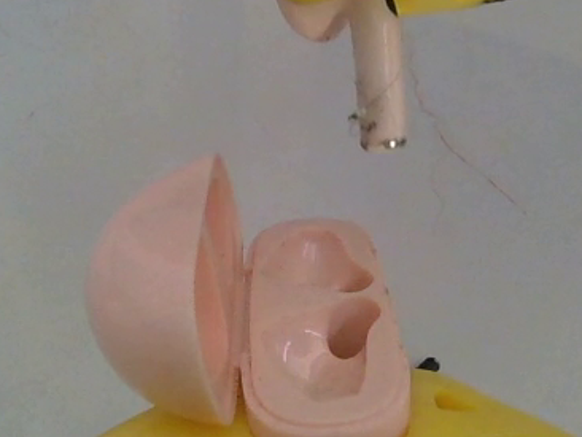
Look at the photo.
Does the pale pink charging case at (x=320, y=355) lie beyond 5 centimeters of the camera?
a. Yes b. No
a
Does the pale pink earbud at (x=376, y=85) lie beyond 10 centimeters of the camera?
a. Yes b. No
b
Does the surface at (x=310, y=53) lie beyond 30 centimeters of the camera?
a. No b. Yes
b
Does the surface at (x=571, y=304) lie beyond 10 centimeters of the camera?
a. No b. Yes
b
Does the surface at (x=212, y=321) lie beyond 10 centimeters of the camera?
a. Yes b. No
b
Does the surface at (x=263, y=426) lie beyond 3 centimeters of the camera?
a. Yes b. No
a
